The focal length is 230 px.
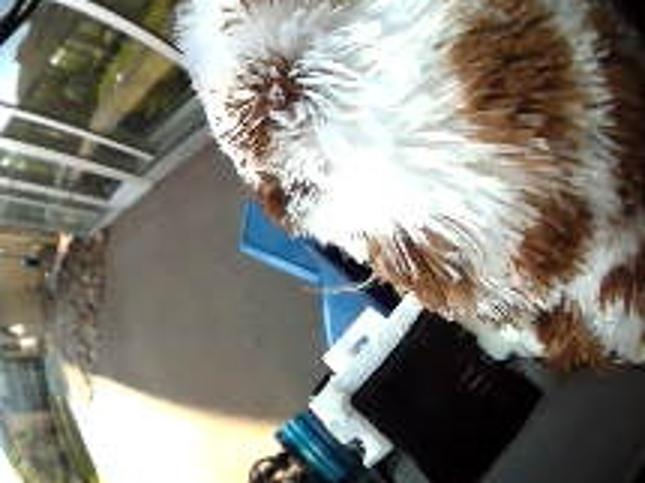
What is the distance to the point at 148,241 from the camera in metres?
1.962

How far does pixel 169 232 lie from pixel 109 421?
395.2 centimetres

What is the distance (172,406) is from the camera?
1.515 meters

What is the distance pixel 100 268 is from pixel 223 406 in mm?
3240

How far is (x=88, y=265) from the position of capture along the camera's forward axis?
2.764 metres

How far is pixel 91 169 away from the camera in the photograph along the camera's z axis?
1510 mm

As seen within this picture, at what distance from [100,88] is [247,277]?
180.7 centimetres

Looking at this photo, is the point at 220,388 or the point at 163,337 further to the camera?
the point at 163,337

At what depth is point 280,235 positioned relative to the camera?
0.795m

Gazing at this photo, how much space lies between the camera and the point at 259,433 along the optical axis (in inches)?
45.65

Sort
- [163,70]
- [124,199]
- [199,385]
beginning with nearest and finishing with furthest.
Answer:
1. [163,70]
2. [199,385]
3. [124,199]

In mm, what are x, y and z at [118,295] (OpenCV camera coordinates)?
(-2640, 720, 2196)

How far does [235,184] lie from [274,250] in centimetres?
96.7

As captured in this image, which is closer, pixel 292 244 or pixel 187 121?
pixel 292 244

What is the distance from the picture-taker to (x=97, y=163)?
1499 millimetres

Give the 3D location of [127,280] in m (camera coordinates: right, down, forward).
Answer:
(-2.325, 0.475, 2.100)

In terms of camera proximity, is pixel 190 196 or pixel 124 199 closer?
pixel 190 196

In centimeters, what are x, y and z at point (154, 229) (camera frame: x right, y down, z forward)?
(-170.2, -13.2, 193.4)

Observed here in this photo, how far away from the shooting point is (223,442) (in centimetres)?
124.2

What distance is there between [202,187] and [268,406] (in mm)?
1702

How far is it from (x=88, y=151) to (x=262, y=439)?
2870 millimetres

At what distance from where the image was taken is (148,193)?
2105mm

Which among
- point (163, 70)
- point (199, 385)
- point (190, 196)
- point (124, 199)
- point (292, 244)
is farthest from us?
point (124, 199)
